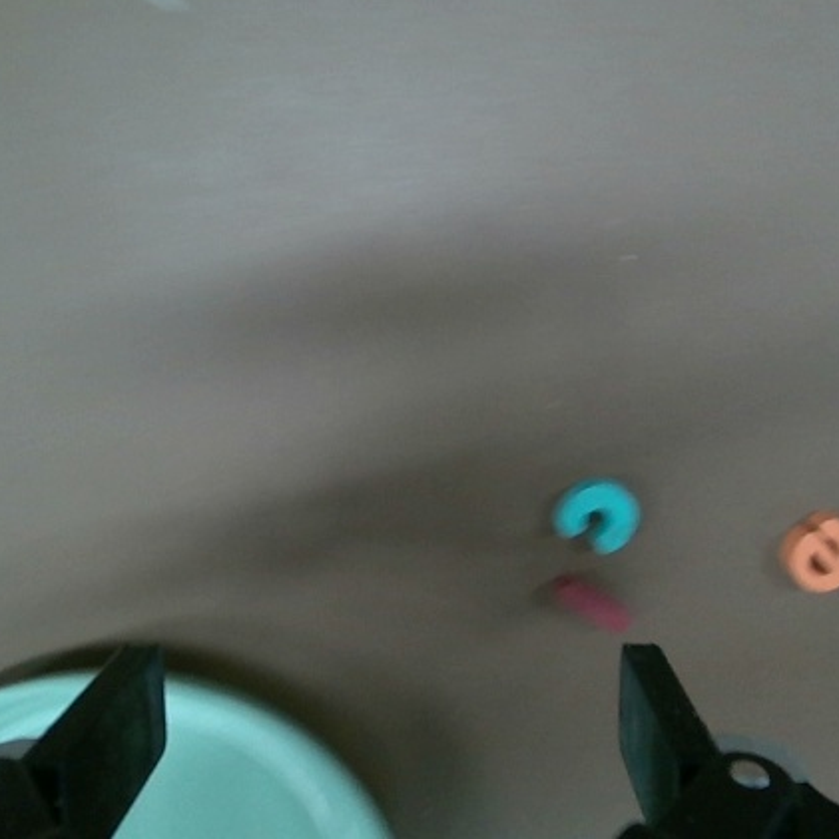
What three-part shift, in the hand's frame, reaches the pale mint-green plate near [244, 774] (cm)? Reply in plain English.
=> Head 5.8 cm to the left, 8.6 cm down and 9.2 cm forward.
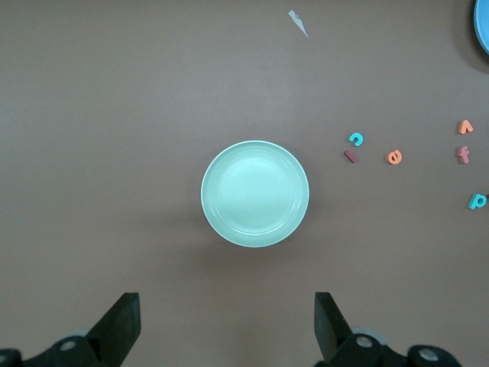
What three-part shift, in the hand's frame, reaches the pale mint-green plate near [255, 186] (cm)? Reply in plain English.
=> Head 2.6 cm to the right, 2.7 cm up and 39.7 cm forward.
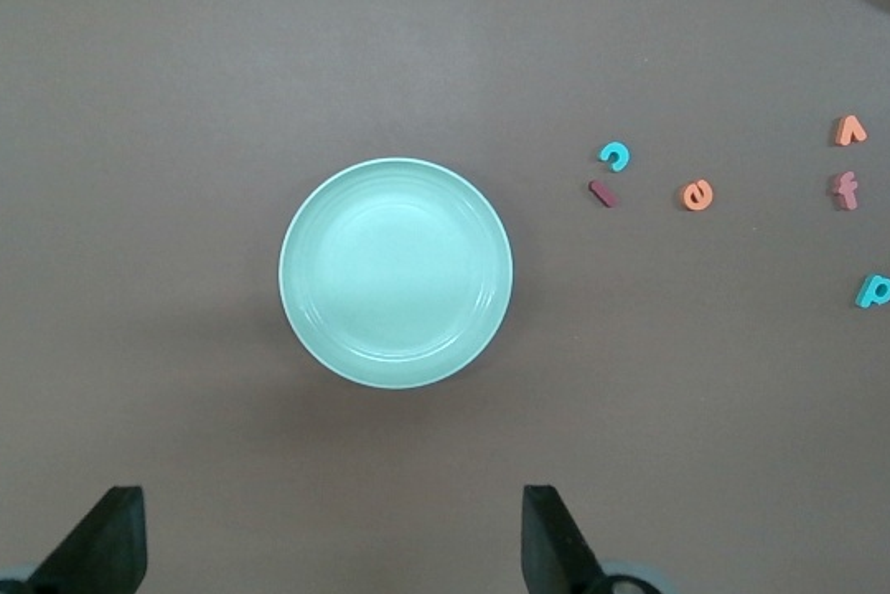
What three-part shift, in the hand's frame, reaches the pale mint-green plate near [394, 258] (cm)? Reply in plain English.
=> Head 2.6 cm to the right, 2.7 cm up and 39.7 cm forward.
